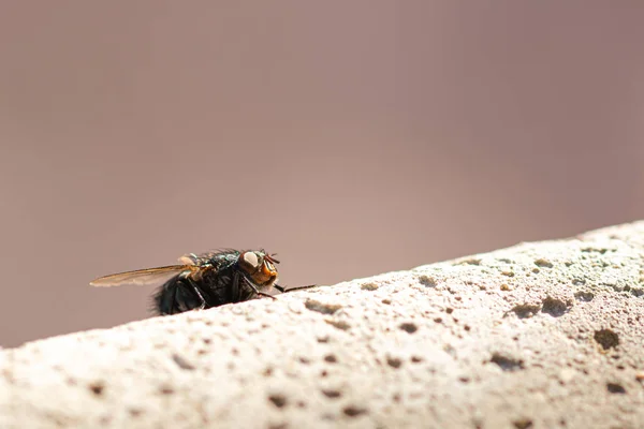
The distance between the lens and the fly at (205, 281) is 7.6 cm.
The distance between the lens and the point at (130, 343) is 5.7 cm.
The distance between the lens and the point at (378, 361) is 5.8 cm.
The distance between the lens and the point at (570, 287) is 6.7 cm.
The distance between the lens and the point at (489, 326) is 6.2 cm.
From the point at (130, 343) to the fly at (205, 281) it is 1.9 cm.
